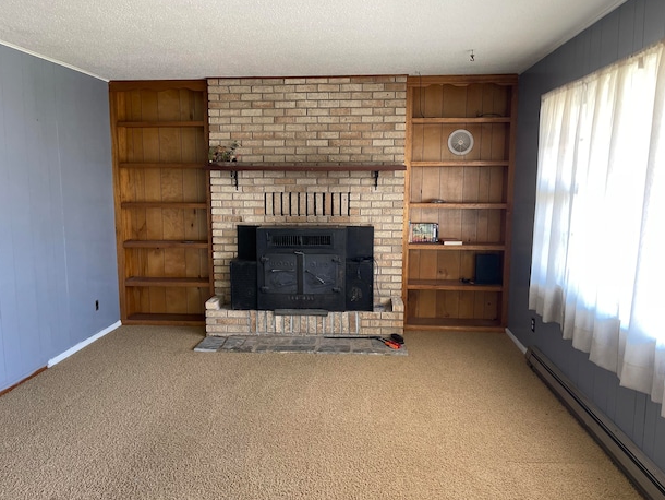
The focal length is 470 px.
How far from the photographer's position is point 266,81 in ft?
14.5

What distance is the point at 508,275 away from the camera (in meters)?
4.58

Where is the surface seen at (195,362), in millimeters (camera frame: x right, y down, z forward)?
(-1123, 926, 3815)

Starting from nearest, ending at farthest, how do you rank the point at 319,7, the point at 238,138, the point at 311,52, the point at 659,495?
the point at 659,495 → the point at 319,7 → the point at 311,52 → the point at 238,138

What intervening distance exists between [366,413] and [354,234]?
1839 mm

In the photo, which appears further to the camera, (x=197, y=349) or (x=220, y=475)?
(x=197, y=349)

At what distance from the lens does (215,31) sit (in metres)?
3.04

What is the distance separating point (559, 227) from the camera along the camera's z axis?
320cm

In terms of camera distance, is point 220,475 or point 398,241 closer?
point 220,475

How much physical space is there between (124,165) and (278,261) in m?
1.92

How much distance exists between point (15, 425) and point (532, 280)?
12.1ft

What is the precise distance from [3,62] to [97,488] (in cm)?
288

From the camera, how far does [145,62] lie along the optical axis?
386cm

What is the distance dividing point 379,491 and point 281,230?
256cm

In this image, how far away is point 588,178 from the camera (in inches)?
109

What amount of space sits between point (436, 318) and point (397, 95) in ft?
7.47

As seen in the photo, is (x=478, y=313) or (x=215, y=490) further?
(x=478, y=313)

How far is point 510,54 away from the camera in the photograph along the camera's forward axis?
3.66 meters

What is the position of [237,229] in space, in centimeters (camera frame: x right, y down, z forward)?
(-93, -20, 453)

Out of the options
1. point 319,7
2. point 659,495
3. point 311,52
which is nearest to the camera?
point 659,495

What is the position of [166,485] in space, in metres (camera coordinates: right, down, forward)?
(-0.80, 1.14, 2.25)

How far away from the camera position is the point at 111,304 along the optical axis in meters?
4.67

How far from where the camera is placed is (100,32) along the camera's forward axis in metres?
3.05
